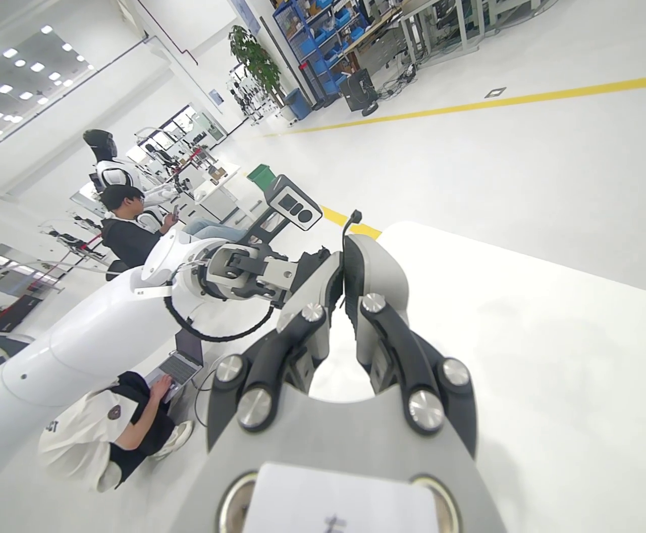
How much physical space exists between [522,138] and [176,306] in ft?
6.622

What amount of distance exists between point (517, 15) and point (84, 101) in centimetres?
733.2

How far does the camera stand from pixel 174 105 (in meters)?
5.010

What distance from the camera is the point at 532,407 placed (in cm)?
25.7

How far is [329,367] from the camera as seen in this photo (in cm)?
41.1

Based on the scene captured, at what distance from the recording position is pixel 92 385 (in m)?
0.255

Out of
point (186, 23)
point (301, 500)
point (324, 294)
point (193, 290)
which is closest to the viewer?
point (301, 500)

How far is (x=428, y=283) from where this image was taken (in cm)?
41.8

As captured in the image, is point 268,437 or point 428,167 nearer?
point 268,437

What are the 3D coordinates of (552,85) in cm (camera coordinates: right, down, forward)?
(154.2, -120.6, 165.1)

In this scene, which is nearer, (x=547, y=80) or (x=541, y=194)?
(x=541, y=194)

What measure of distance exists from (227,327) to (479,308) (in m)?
1.902

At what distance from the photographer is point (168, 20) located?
14.784 ft

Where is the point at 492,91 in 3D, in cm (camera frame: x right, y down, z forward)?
(132.8, -139.7, 199.6)

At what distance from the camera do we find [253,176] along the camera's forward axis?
95.70 inches

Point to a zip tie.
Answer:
(354, 218)

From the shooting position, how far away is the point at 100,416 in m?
1.039

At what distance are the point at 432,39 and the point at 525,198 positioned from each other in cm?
355.4
